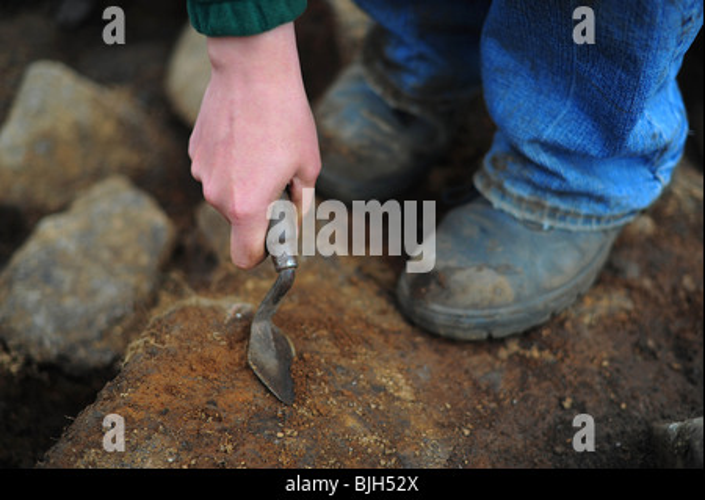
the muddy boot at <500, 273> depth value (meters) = 0.90
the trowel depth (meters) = 0.81
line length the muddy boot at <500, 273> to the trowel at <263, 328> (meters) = 0.24
